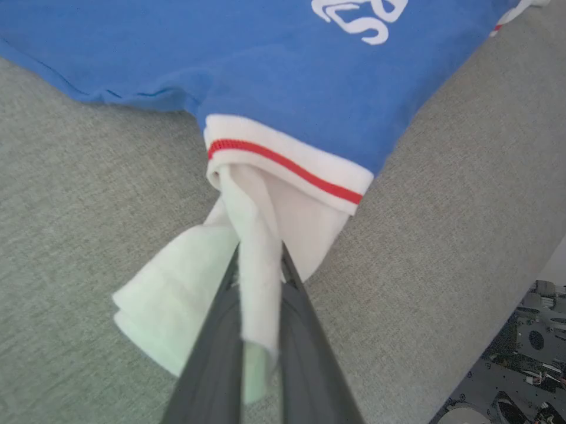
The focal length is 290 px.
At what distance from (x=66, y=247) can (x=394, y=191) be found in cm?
16.1

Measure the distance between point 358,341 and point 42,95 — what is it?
7.51 inches

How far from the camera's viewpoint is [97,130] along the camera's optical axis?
13.0 cm

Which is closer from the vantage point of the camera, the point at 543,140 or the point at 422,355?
the point at 422,355

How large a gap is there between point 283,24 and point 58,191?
0.138 meters

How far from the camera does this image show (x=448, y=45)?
6.61 inches

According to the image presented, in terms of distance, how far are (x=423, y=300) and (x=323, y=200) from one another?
81mm

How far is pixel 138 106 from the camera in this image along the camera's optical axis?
5.14 inches

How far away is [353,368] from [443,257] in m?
0.079

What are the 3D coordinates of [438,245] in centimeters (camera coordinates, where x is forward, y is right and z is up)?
(16.7, 8.7, -1.9)

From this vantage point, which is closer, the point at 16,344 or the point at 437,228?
the point at 16,344

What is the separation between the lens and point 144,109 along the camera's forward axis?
0.131 metres

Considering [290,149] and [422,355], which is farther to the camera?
[422,355]

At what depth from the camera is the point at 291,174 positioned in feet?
0.397

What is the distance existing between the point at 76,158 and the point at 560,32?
16.91 inches

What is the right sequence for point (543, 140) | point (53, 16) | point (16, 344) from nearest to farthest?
1. point (16, 344)
2. point (53, 16)
3. point (543, 140)

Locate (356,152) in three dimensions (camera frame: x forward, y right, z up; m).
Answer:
(0.137, 0.034, 0.027)

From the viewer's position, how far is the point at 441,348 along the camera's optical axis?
151mm

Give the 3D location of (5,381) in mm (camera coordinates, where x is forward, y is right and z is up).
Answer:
(99, -102, -63)

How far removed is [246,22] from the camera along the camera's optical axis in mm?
151

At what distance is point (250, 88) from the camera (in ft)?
0.426

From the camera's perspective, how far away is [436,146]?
0.185 m

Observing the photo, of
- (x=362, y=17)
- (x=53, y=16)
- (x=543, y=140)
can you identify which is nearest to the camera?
(x=53, y=16)
